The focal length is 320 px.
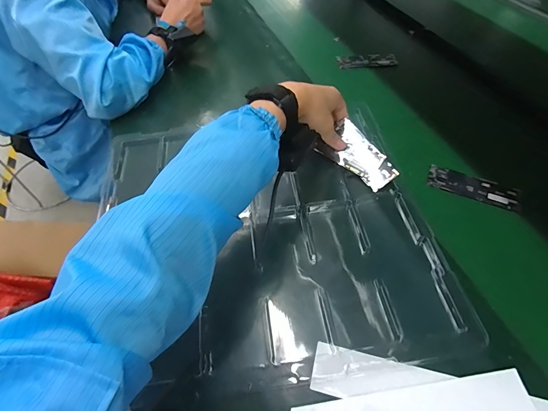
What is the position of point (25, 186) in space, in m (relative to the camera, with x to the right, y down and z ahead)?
(-1.178, -0.091, 1.502)

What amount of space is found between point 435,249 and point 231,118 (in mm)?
282

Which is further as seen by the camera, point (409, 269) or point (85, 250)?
point (409, 269)

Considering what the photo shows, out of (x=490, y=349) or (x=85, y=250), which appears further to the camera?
(x=490, y=349)

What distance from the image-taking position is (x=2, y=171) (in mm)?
1510

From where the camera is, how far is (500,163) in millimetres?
993

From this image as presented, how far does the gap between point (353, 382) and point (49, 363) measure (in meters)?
0.259

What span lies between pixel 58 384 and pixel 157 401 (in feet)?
0.544

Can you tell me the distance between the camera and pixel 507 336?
1.076 feet

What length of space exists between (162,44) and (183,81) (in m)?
0.081

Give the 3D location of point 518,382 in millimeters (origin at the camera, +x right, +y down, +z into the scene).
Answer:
(228, 165, 295)

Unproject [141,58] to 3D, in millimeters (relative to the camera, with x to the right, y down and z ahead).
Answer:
(-252, -280, 602)

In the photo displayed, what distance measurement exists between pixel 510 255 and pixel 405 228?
0.126 meters

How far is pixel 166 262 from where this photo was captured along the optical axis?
248 millimetres

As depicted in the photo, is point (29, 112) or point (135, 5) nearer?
point (29, 112)

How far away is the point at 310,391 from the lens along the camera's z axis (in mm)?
312

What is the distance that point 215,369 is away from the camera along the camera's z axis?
0.326m

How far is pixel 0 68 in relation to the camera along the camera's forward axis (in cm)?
64.4

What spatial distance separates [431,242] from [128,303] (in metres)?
0.337

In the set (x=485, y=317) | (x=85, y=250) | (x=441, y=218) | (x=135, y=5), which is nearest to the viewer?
(x=85, y=250)

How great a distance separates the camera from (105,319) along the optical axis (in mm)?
199

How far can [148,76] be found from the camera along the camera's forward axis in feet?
1.993

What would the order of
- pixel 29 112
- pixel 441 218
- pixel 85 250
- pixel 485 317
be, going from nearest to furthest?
pixel 85 250 < pixel 485 317 < pixel 441 218 < pixel 29 112
